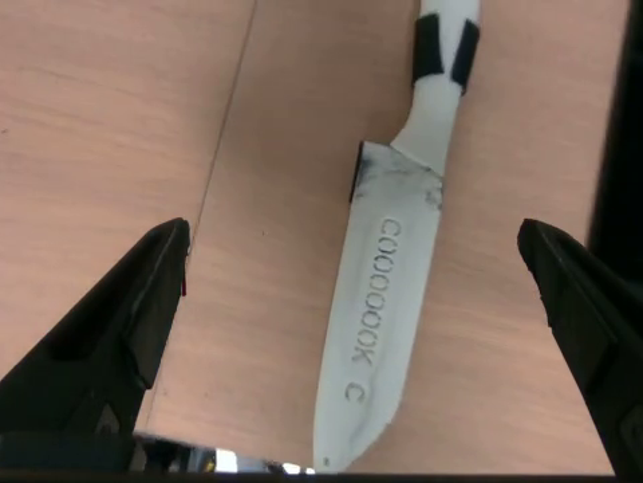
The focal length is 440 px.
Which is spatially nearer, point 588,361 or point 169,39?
point 588,361

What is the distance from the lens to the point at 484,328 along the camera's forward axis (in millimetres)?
235

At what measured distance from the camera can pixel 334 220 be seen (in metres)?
0.236

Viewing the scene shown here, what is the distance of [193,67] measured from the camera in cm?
24.1

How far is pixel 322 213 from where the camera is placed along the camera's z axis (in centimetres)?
23.6

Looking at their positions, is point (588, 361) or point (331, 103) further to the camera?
point (331, 103)

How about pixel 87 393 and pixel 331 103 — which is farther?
pixel 331 103

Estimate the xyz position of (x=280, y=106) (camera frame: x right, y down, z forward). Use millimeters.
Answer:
(-22, -74, 240)

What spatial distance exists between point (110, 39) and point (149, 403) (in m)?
0.196

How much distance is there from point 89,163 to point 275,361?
144mm

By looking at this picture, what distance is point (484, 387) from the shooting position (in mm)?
233

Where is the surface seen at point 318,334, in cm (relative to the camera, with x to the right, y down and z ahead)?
(-0.2, 4.9, 23.0)

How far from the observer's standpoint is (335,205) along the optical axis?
9.32 inches

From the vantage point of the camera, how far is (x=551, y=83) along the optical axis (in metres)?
0.248

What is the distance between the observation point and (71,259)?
22.8cm

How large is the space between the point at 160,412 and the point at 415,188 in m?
0.173

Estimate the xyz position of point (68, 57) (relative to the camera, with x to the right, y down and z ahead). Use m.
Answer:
(-0.138, -0.101, 0.239)

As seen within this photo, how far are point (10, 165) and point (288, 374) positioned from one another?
0.184 metres

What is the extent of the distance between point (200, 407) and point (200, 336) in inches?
1.42

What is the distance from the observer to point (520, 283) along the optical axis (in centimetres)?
23.8

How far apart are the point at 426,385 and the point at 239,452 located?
0.103 m
